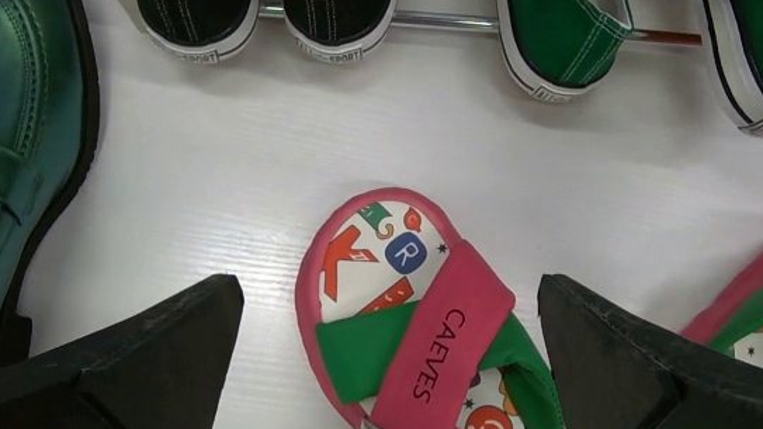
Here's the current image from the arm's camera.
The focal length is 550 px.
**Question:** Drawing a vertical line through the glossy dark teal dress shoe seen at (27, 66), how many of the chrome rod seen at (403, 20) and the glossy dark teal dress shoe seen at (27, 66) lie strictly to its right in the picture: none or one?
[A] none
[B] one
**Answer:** B

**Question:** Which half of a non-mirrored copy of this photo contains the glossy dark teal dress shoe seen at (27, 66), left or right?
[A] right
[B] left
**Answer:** B

